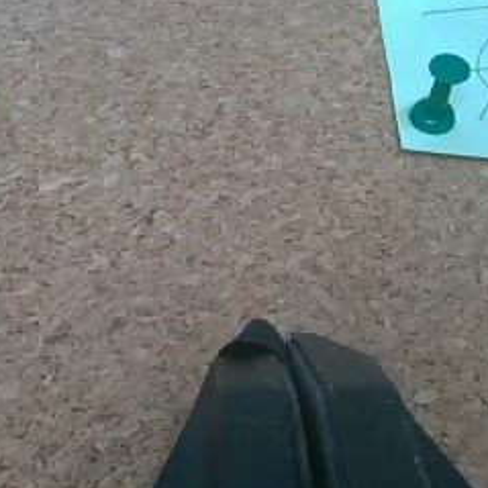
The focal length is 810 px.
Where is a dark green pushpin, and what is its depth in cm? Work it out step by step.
Pixel: (429, 115)
Opposite edges: (426, 131), (457, 55)
Apparent size = √((457 - 426)² + (131 - 55)²) = 82 px
Actual size ≈ 1.4 cm
Depth = focal length × actual size / apparent size = 810 × 1.4 / 82 = 13.8 cm
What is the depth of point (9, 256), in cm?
11.8
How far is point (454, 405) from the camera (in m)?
0.106
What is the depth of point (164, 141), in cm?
13.6
